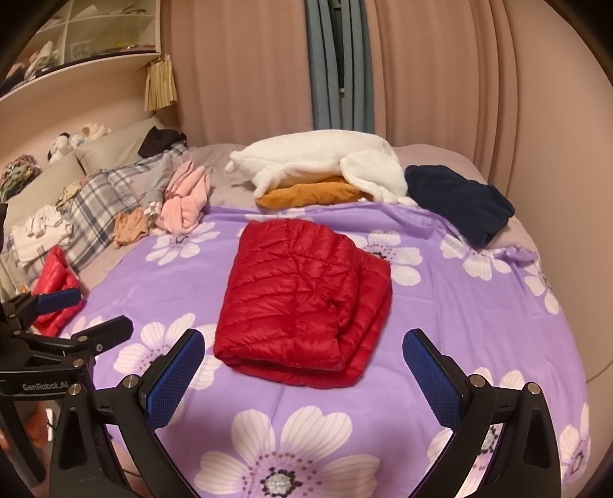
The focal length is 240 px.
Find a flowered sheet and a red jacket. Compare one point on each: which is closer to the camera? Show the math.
Flowered sheet: at (440, 318), depth: about 39.0 cm
Red jacket: at (299, 302), depth: about 31.9 cm
Depths: 31.9 < 39.0
Closer: red jacket
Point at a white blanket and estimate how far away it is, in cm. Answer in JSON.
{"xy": [314, 161], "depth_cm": 64.6}
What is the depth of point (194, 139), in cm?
144.2
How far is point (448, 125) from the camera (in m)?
0.99
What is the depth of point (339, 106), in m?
1.13
